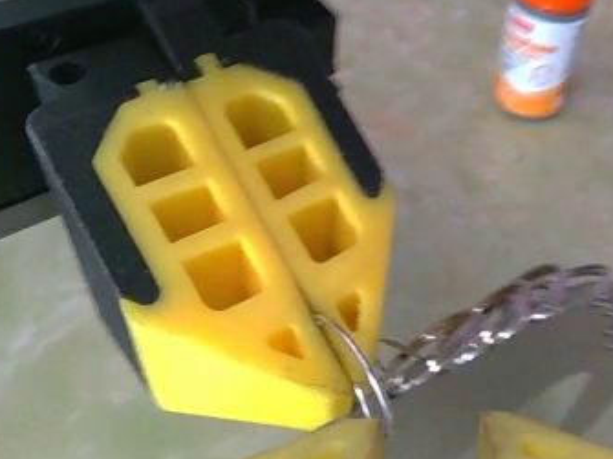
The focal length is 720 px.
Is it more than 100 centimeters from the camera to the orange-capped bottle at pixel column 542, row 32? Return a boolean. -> False
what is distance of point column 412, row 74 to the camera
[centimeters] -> About 52.6 centimeters from the camera.
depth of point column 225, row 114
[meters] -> Roughly 0.129 meters from the viewpoint.
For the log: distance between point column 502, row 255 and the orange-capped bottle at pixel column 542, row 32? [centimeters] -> They're about 14.7 centimeters apart.
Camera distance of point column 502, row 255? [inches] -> About 16.1 inches from the camera.
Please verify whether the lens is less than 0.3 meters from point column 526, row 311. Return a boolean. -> True
